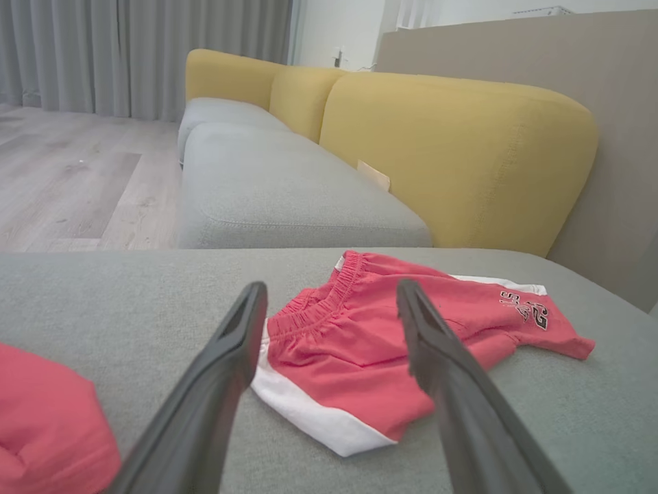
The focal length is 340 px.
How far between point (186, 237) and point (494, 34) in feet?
3.780

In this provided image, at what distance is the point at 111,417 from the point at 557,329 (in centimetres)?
42.3

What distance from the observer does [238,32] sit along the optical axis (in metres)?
3.234

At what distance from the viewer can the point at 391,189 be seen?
1.067m

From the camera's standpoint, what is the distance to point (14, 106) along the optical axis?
9.110 ft

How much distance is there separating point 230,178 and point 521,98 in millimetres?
653

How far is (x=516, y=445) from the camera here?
0.054m

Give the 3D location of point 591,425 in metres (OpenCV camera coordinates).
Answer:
(0.224, 0.151, 0.269)

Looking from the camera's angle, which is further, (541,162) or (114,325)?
(541,162)

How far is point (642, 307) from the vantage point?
0.854 meters

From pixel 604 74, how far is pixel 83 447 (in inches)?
44.28

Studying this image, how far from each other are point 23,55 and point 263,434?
12.923 feet

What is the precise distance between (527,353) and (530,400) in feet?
0.220

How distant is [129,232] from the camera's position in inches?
46.86

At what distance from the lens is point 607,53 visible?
2.561 ft

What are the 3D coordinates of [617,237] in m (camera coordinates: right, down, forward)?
(0.674, -0.024, 0.760)

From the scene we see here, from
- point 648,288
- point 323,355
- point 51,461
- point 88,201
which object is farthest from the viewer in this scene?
point 88,201

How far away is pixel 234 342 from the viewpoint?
79mm

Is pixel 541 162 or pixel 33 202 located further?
pixel 33 202

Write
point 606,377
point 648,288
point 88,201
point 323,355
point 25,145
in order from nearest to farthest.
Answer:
point 323,355, point 606,377, point 648,288, point 88,201, point 25,145

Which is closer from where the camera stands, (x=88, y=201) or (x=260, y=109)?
(x=88, y=201)

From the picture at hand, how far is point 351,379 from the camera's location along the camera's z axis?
0.764 ft

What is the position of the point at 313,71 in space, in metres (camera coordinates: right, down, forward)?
(-0.084, -0.966, 1.869)
